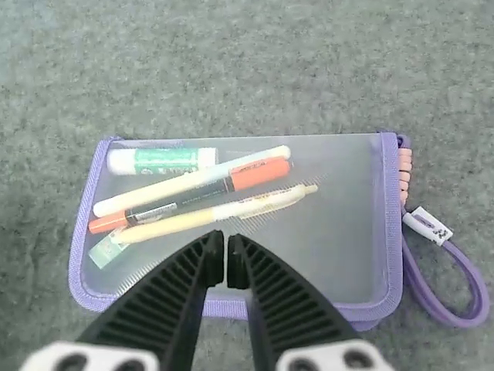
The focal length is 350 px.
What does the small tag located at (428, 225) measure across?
1.6 cm
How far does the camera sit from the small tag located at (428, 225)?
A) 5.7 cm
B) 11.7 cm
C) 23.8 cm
C) 23.8 cm
